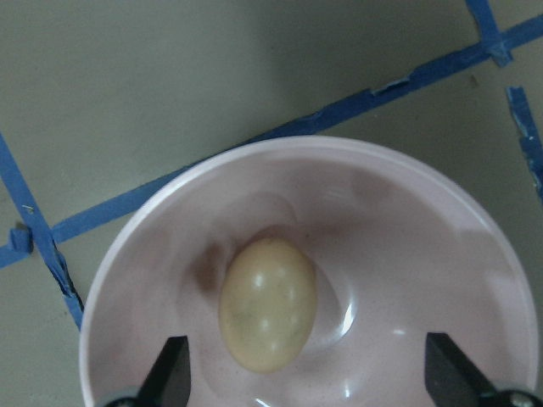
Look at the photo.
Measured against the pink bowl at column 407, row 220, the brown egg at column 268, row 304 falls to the left in the image.
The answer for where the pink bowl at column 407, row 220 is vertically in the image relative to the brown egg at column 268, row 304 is up.
